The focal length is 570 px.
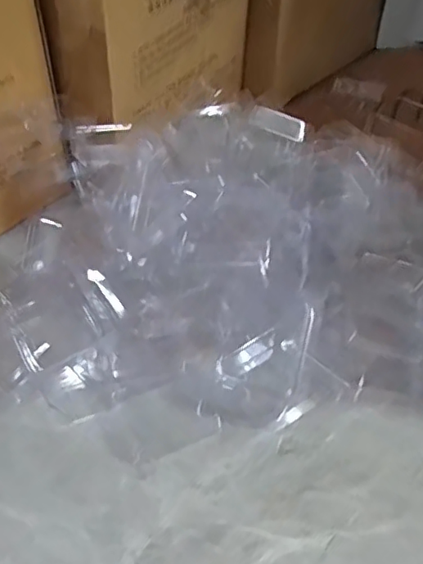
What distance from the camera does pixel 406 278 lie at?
52.5 cm

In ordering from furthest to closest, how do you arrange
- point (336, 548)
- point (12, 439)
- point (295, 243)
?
point (295, 243), point (12, 439), point (336, 548)

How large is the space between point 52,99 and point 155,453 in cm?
37.0

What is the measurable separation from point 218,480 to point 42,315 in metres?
0.203

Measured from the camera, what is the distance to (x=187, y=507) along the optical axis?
391 mm

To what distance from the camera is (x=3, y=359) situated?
459mm

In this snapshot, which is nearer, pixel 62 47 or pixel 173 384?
pixel 173 384

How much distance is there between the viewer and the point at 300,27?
0.778 meters

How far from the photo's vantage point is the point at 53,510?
0.384m

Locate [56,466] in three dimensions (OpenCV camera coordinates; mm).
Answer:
(-117, 138, 408)

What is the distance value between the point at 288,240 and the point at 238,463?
20.1cm

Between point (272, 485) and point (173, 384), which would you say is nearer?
point (272, 485)

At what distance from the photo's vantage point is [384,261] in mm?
531

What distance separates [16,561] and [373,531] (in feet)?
0.767

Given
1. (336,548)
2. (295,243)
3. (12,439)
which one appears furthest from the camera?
(295,243)

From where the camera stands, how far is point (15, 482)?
0.398 m

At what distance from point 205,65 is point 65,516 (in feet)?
1.736

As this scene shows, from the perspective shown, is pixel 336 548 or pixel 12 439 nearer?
pixel 336 548

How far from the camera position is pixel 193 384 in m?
0.452

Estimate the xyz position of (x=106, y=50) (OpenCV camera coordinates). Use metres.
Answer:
(-0.101, -0.218, 0.529)

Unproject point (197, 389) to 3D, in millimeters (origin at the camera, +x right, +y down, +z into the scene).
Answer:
(-14, 84, 449)

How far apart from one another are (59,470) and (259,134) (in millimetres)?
342

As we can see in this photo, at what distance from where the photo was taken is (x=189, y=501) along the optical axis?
0.394 metres
